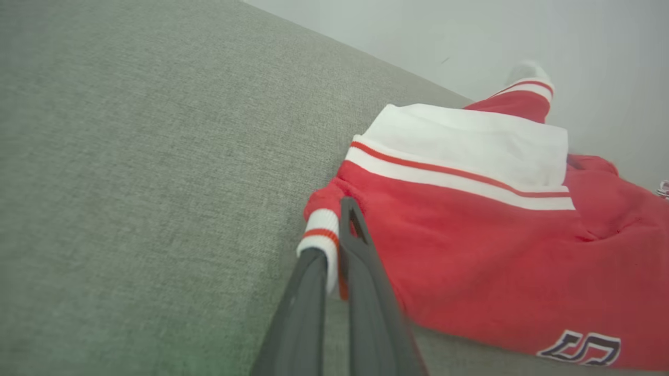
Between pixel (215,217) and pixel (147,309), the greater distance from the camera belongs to pixel (215,217).
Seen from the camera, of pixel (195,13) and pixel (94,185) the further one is pixel (195,13).
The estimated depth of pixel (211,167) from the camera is 5 inches.
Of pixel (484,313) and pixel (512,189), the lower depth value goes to pixel (484,313).
